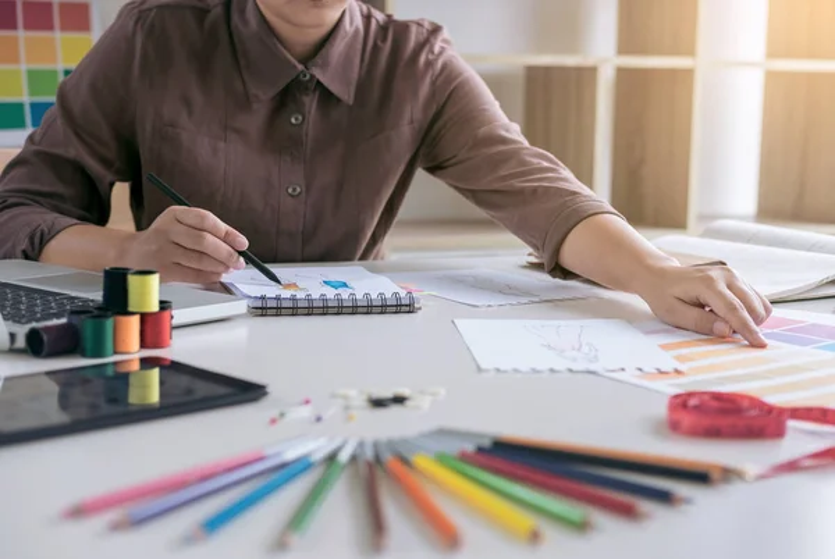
The longest side of the spiral notebook is approximately 18 cm.
Looking at the colored pencil seen at (618, 459) and the spiral notebook, the one further back is the spiral notebook.
The estimated length of the colored pencil seen at (618, 459) is 16 cm.
